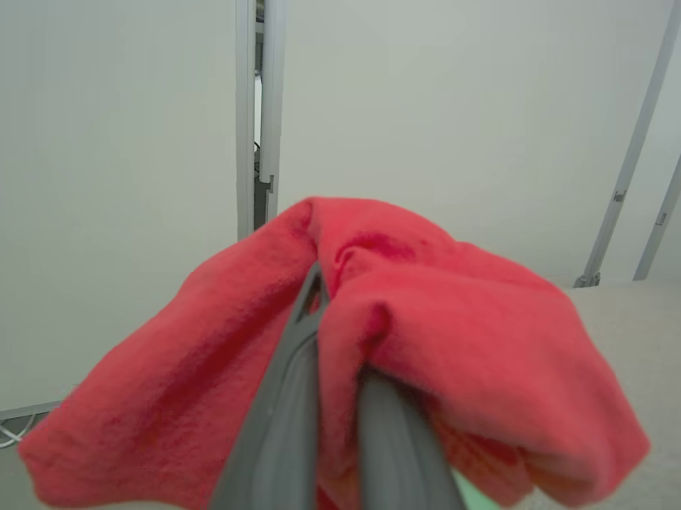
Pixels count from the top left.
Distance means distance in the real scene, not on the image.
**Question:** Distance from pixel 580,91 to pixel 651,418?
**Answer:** Roughly 823 millimeters.

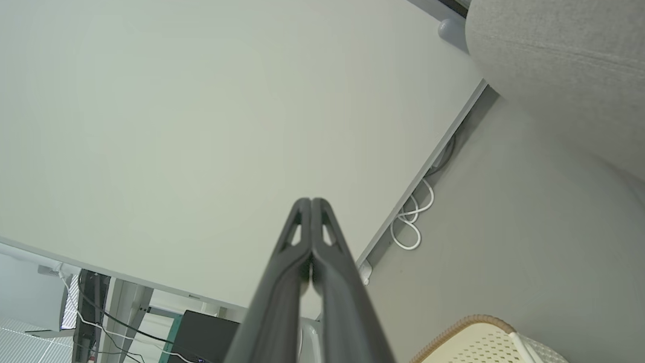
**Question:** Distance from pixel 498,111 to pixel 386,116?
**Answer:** Roughly 276 millimeters.

